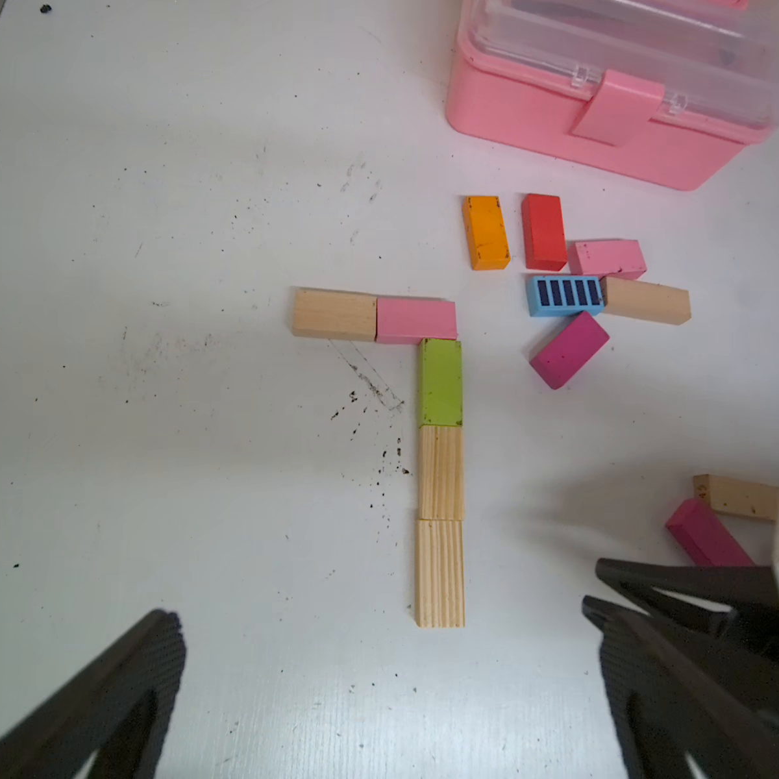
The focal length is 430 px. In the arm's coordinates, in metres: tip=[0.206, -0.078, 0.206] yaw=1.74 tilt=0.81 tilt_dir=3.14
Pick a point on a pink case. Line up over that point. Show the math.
Pink case: at (515, 127)
Going straight down, the gripper lands at: (341, 575)
Gap right in the picture ≈ 0.134 m
Gap up in the picture ≈ 0.333 m
Picture right, in the arm's axes = (cos(yaw), sin(yaw)) = (cos(1.74), sin(1.74)) = (-0.168, 0.986)
Picture up, in the arm's axes = (-sin(yaw), cos(yaw)) = (-0.986, -0.168)
Move = gap right * picture right + gap up * picture up = 0.134 * (-0.168, 0.986) + 0.333 * (-0.986, -0.168) = (-0.351, 0.076) m
Goal = tip + move = (0.206, -0.078) + (-0.351, 0.076) = (-0.145, -0.002) m
Distance to move = sqrt((-0.351)^2 + 0.076^2) = 0.359 m
Lined up already (within 0.02 m)? 0.359 >= 0.02, so no
